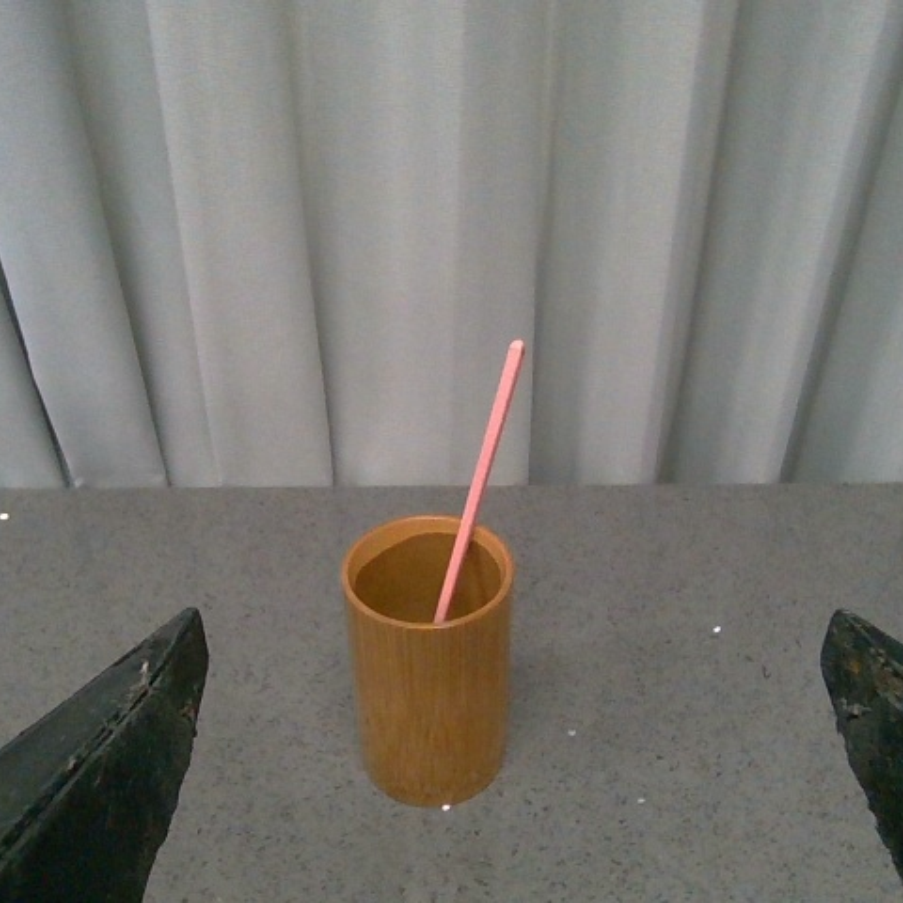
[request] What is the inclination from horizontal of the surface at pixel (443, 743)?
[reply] approx. 90°
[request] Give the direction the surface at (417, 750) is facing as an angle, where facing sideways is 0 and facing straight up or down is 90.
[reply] approx. 1°
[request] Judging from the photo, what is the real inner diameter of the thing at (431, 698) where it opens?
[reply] approx. 7 centimeters
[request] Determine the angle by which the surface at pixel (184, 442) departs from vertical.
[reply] approx. 4°
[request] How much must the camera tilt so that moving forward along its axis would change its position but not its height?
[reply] approx. 30°
